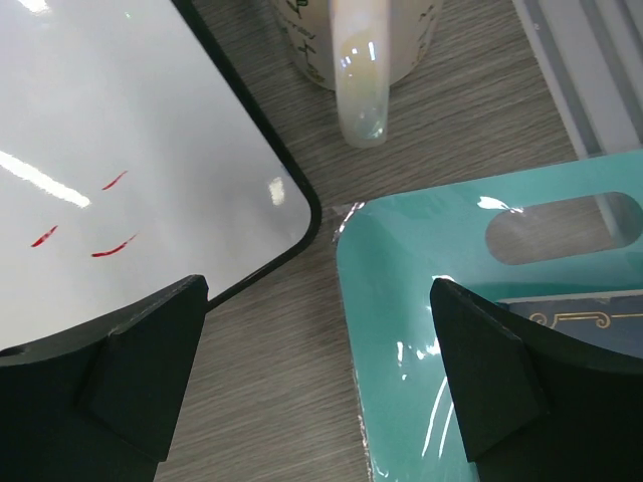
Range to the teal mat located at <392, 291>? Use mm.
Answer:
224 millimetres
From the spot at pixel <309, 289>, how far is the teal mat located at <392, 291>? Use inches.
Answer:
1.9 inches
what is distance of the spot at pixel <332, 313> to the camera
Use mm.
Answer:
227 millimetres
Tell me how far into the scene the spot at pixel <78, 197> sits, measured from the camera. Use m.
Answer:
0.155 metres
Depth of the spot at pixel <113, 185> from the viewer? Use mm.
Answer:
154 millimetres
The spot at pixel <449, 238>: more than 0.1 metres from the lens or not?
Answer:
yes
